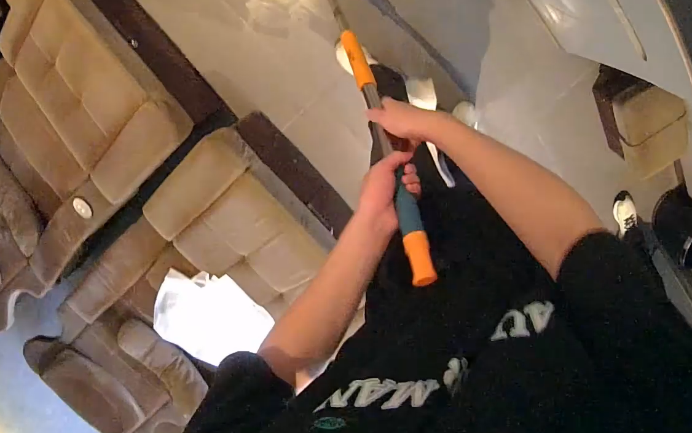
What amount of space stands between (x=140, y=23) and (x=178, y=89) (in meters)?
0.415

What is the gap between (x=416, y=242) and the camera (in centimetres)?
45.8

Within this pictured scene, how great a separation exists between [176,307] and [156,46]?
104.9cm

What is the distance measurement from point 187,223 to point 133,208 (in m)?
0.268

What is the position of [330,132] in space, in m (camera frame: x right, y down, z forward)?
(-0.058, -0.333, 1.500)

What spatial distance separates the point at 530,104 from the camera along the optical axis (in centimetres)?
128.4

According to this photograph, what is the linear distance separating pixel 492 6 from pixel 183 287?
1523 millimetres

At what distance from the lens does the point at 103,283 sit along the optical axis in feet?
4.604

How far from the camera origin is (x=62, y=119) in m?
1.083

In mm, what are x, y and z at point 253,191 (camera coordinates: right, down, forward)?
(-287, -78, 1154)

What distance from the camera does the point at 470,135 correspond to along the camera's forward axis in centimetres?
43.1

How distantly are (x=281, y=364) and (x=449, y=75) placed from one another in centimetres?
118.7

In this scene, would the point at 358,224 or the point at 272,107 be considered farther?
the point at 272,107

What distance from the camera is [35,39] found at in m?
0.924

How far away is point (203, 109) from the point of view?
1173mm

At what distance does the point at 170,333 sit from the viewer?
1.432 metres

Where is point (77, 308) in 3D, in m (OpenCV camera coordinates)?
(-1.262, 0.490, 1.461)

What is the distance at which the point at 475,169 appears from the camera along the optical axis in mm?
435

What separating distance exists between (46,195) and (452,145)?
162.0 cm
